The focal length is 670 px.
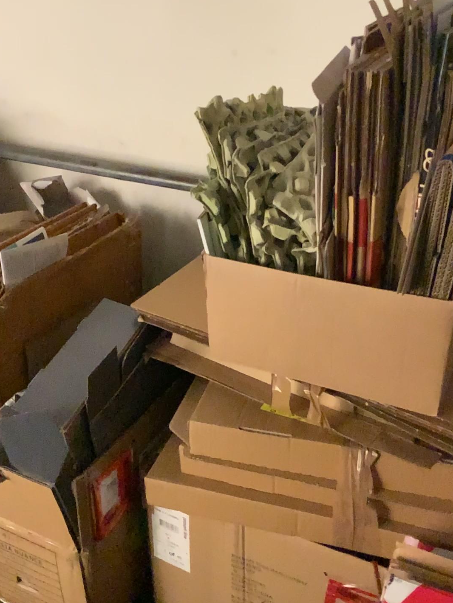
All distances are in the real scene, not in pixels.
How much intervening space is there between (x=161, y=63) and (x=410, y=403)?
3.05ft

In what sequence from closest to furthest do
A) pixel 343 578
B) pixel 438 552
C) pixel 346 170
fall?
pixel 346 170
pixel 438 552
pixel 343 578

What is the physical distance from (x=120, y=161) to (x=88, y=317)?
47 centimetres

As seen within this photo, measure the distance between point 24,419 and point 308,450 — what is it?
476mm

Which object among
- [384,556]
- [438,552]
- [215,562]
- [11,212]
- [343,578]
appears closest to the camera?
[438,552]

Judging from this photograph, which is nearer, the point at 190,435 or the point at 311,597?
the point at 190,435

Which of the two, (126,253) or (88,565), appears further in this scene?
(126,253)

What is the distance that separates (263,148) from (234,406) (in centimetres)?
44

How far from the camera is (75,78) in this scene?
1.59 m

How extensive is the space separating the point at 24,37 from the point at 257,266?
0.96 meters

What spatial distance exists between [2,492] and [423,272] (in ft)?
3.07

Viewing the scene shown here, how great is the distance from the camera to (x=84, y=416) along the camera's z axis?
1.20 metres

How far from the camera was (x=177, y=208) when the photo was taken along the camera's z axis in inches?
65.1

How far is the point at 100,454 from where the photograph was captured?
127 centimetres

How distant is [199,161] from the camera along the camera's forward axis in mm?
1552

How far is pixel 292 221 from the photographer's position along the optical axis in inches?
40.0

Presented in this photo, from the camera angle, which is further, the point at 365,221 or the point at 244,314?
the point at 244,314

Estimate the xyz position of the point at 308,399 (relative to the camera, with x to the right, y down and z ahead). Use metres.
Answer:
(0.14, 0.17, 1.13)

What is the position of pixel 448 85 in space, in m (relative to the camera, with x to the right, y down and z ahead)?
(0.29, -0.29, 0.88)

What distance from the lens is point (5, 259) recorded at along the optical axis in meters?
1.25

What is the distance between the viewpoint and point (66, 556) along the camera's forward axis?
53.6 inches

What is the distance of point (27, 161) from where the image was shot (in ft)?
5.76

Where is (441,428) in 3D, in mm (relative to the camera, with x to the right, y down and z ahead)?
(326, 193, 1010)
